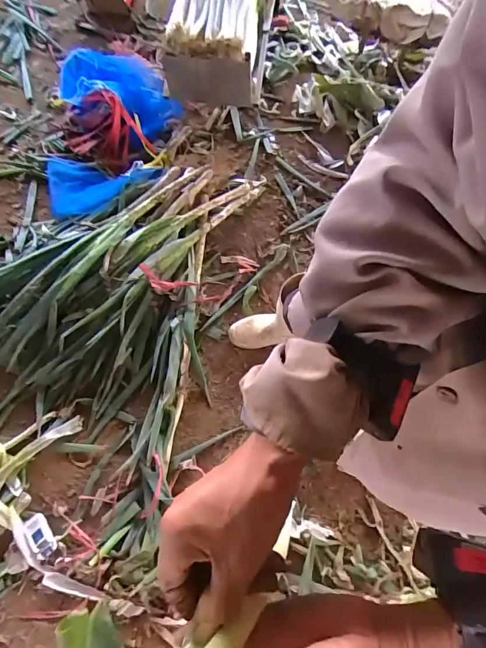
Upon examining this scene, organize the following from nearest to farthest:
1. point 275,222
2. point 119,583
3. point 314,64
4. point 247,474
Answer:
point 247,474, point 119,583, point 275,222, point 314,64

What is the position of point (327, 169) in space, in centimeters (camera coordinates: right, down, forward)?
(33.6, -61.1, 153.9)

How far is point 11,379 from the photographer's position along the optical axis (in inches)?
51.25

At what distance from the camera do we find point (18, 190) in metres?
1.58

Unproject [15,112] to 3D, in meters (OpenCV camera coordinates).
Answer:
(-1.013, -0.943, 1.727)

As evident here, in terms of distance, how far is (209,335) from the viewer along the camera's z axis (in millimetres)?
1323

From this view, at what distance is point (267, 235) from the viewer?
56.74 inches

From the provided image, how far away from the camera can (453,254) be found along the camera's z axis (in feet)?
0.87

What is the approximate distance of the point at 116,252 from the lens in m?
1.31

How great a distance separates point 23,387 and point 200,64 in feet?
3.96

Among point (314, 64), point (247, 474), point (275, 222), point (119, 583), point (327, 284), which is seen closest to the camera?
point (247, 474)

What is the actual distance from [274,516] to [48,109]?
2001 millimetres

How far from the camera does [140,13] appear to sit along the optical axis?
1924 mm

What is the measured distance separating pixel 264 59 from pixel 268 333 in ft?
3.99

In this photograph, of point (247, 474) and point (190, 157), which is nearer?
point (247, 474)

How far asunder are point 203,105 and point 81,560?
1.67m

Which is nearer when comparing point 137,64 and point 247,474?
point 247,474

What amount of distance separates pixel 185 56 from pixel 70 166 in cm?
62.8

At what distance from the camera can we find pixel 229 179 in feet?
4.84

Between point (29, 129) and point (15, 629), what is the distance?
1848 millimetres

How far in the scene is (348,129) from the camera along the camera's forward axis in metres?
1.58

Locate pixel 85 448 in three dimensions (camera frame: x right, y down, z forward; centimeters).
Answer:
(-50.1, 39.7, 123.9)
